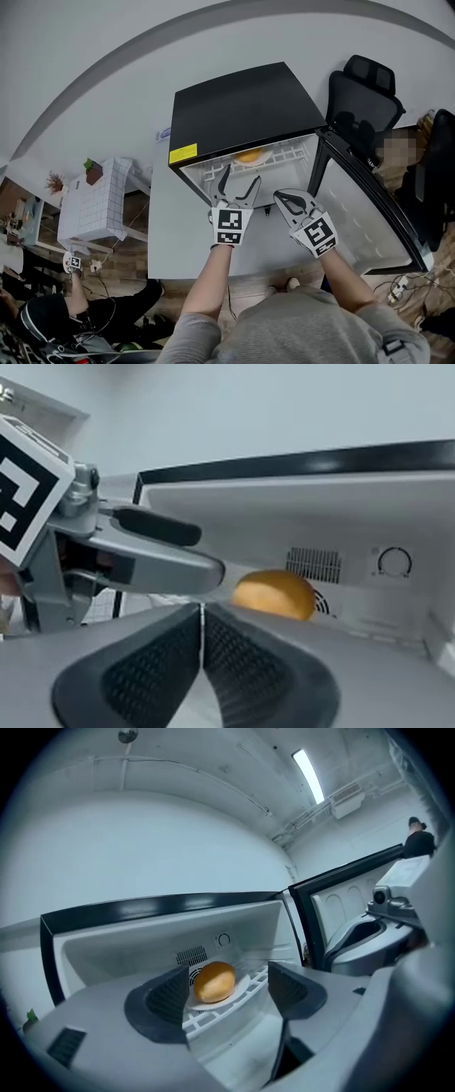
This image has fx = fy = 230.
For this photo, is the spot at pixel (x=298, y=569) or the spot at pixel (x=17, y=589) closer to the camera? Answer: Between the spot at pixel (x=298, y=569) and the spot at pixel (x=17, y=589), the lens is nearest to the spot at pixel (x=17, y=589).
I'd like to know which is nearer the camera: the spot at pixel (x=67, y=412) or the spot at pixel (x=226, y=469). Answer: Weighing the spot at pixel (x=67, y=412) against the spot at pixel (x=226, y=469) for camera distance, the nearer is the spot at pixel (x=226, y=469).
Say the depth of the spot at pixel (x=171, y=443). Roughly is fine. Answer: From the viewpoint of this photo, the spot at pixel (x=171, y=443) is 136 centimeters away.
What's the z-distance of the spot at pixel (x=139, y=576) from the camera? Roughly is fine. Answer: The camera is separated from the spot at pixel (x=139, y=576) by 15 centimeters.
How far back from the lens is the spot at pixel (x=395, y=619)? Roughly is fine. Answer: The spot at pixel (x=395, y=619) lies at roughly 31 centimeters from the camera.
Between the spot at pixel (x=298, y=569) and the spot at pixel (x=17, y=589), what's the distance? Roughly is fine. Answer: As the crow flies, the spot at pixel (x=298, y=569) to the spot at pixel (x=17, y=589) is 38 centimeters.
